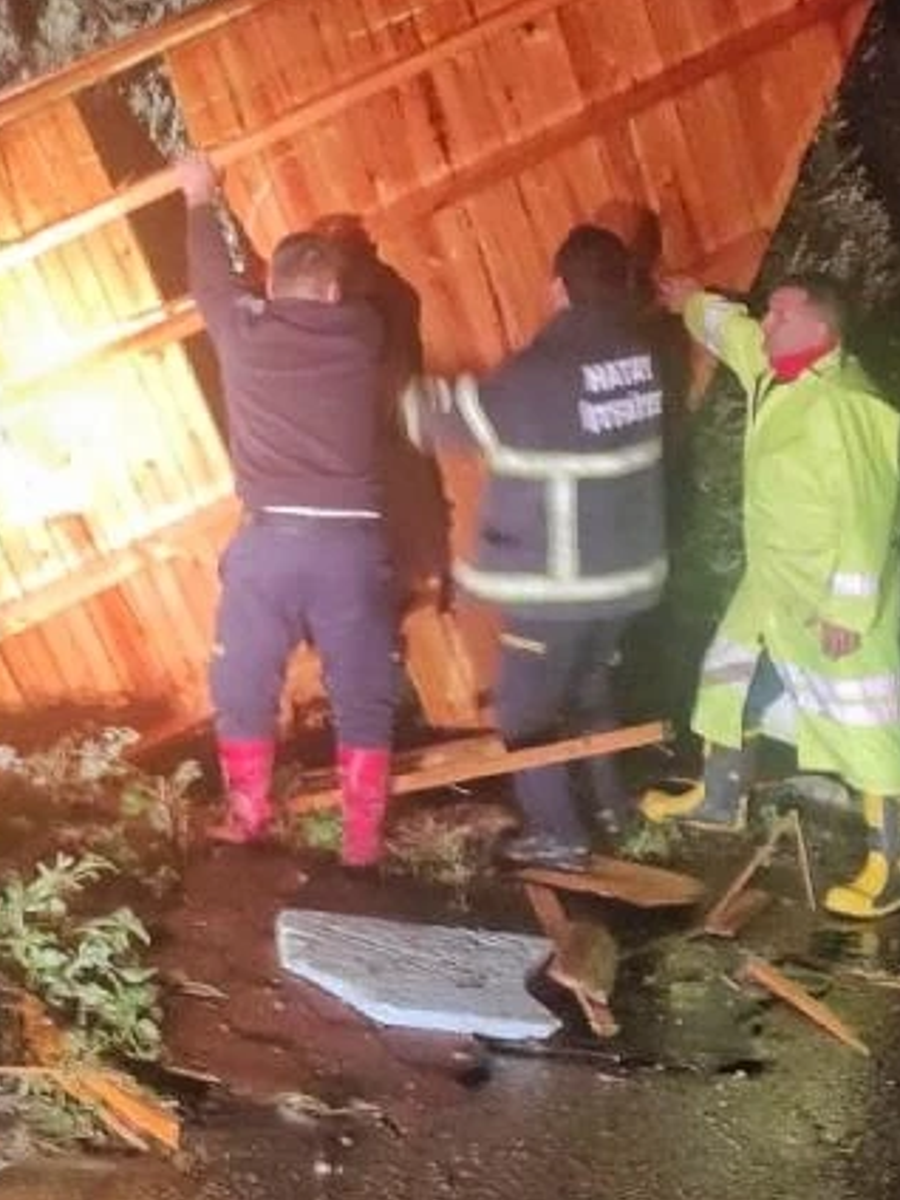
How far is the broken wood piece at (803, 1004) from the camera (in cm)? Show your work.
Edge pixels: (739, 961), (869, 1049)
Actual size ≈ 42.8 cm
Size in the image = √((869 - 739)² + (1049 - 961)²) = 157 px
Focal length ≈ 1950 px
Depth = focal length · actual size / size in the image = 1950 · 42.8 / 157 = 531.6 cm
